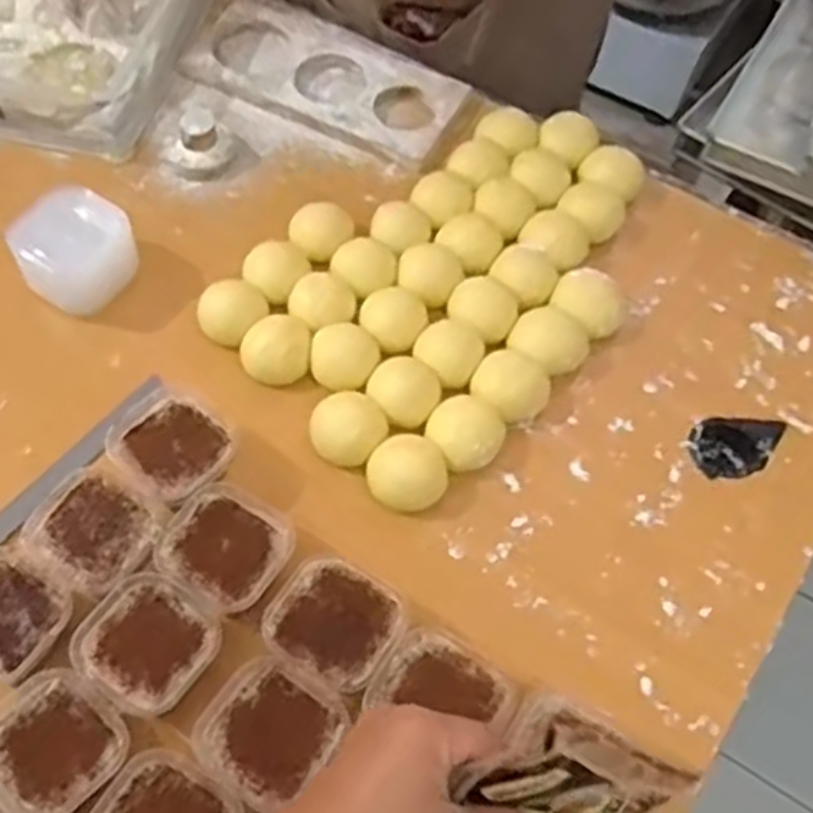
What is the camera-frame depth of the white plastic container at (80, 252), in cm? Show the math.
Opposite edges: (33, 203), (121, 292)
Real size across the view ≈ 10.0 cm
Size in the image = √((121 - 33)² + (292 - 203)²) = 125 px
Focal length ≈ 900 px
Distance from the camera = focal length × real size / size in the image = 900 × 10.0 / 125 = 72.0 cm
